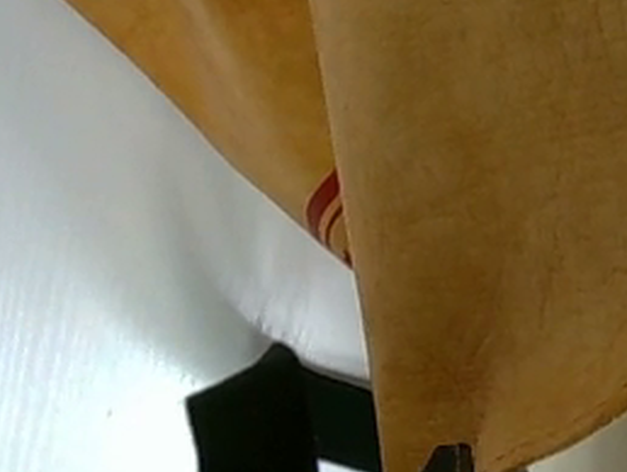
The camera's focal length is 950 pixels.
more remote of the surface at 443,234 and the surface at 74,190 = surface at 74,190
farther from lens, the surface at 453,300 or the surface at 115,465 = surface at 115,465
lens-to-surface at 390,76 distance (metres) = 0.148
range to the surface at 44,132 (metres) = 0.324
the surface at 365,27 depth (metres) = 0.151
